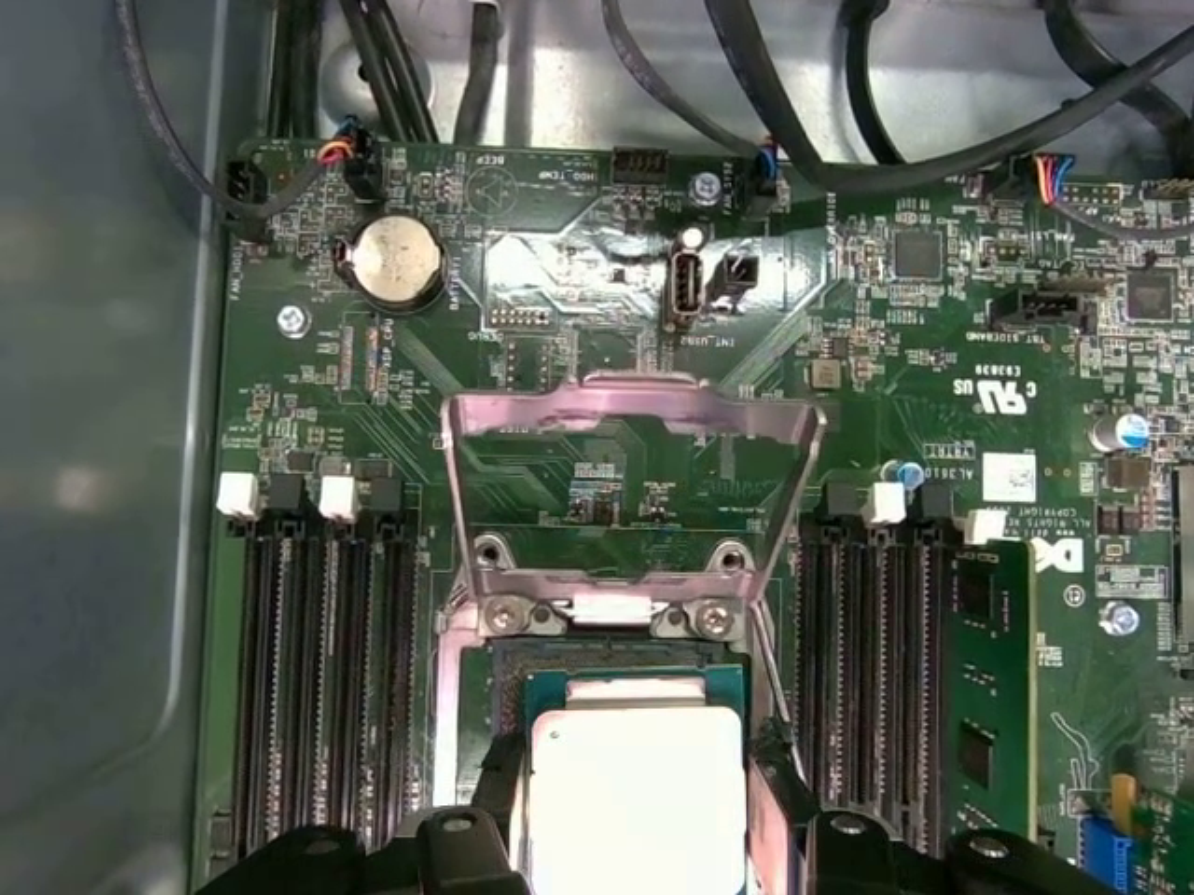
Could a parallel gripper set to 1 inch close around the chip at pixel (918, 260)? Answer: yes
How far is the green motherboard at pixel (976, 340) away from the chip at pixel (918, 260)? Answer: 0.9 inches
